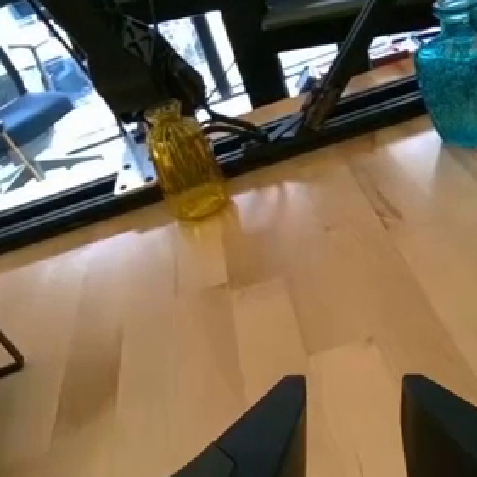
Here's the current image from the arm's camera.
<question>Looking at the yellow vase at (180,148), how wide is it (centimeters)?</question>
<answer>5.7</answer>
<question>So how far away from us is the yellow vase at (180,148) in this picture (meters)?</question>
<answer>0.516</answer>
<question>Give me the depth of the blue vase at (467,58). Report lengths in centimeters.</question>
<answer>47.3</answer>
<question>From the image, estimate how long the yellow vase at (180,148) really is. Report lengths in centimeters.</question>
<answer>11.2</answer>
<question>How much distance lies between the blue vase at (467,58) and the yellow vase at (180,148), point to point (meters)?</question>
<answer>0.269</answer>
